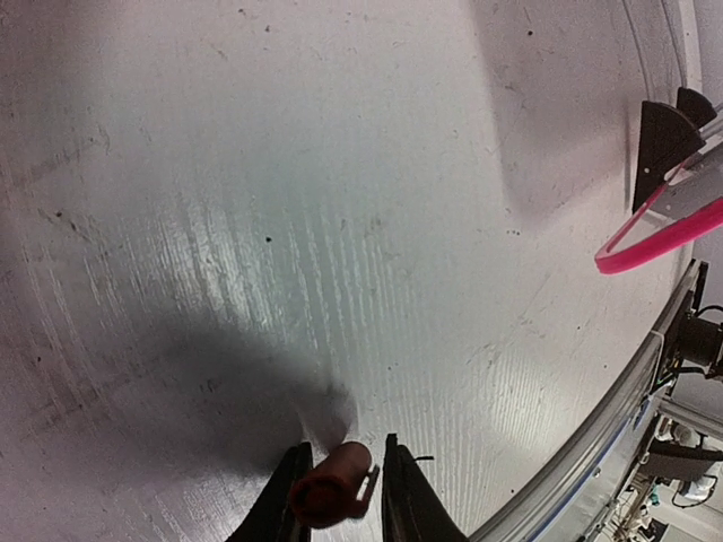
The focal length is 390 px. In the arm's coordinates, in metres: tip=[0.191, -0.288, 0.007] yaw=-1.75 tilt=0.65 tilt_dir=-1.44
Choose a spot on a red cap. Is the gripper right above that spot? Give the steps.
Red cap: pixel (328, 488)
Spot straight below the gripper: (352, 458)
Gap right in the image ≈ -0.018 m
Gap up in the image ≈ 0.015 m, ignoring height (the point only appears below the landing spot because of the viewpoint)
Image right, in the arm's axes = (cos(yaw), sin(yaw)) = (cos(-1.75), sin(-1.75)) = (-0.178, -0.984)
Image up, in the arm's axes = (-sin(yaw), cos(yaw)) = (0.984, -0.178)
Move = gap right · image right + gap up · image up = -0.018 · (-0.178, -0.984) + 0.015 · (0.984, -0.178) = (0.018, 0.015) m
Target = tip + move = (0.191, -0.288) + (0.018, 0.015) = (0.209, -0.273) m
Distance to move = √(0.018² + 0.015²) = 0.023 m
Lined up (within 0.02 m)? 0.023 ≥ 0.02, so no
